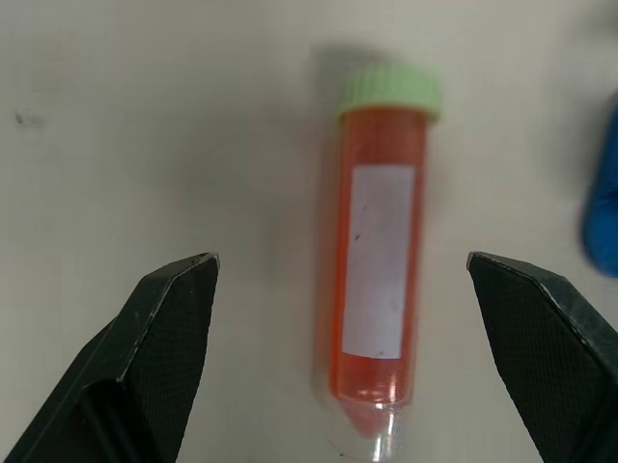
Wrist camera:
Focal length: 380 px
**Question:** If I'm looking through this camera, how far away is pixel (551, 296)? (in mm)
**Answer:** 69mm

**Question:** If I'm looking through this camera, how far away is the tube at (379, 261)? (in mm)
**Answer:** 123mm

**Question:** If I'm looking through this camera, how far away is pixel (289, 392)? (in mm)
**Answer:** 137mm

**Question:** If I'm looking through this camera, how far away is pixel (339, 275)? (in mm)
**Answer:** 131mm

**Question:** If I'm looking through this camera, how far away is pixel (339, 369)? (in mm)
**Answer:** 129mm

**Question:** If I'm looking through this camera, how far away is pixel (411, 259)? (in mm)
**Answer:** 126mm

